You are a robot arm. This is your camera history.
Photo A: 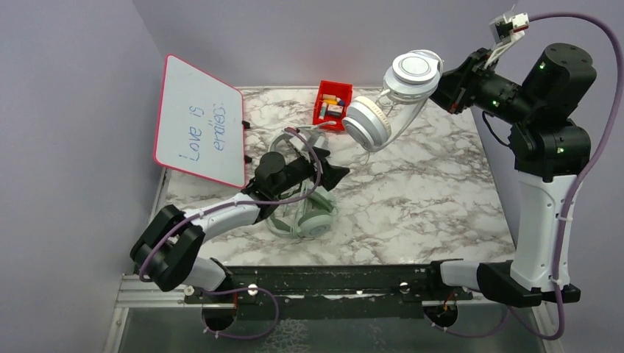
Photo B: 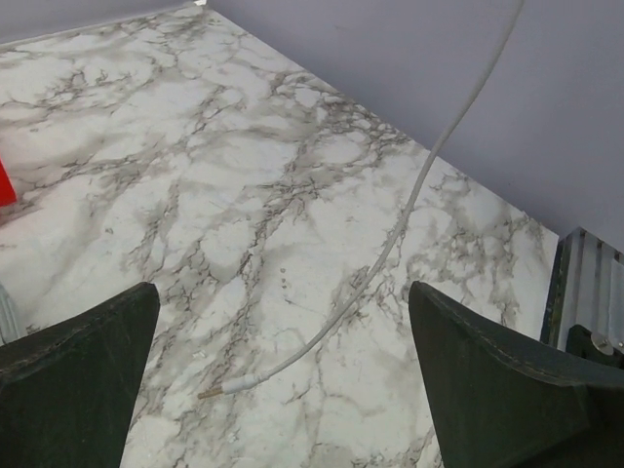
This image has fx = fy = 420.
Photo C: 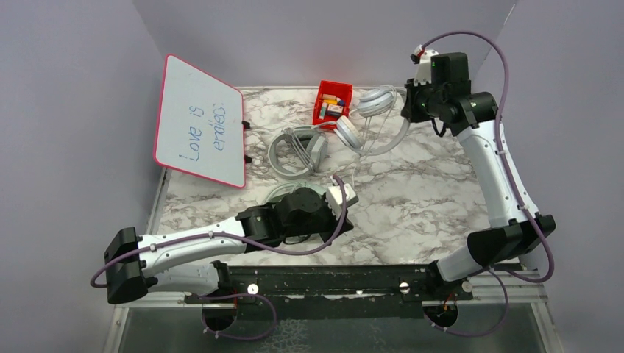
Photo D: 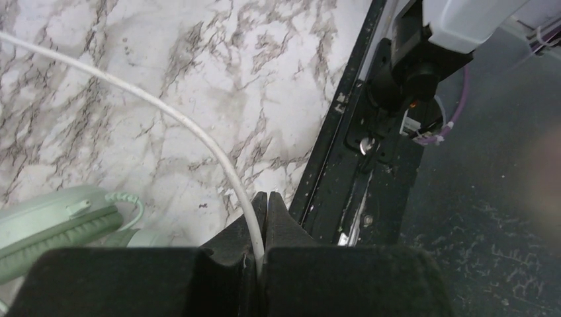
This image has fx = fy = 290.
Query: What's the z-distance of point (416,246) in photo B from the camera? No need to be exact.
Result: 52 cm
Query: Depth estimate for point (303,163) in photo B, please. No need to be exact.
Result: 55 cm
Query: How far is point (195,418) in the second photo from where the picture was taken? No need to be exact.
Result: 31 cm
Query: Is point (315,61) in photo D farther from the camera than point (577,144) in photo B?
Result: Nope
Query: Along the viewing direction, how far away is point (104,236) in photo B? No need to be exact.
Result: 38 cm
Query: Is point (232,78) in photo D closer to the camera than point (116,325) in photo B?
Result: Nope
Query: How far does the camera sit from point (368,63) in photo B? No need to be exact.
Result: 68 cm
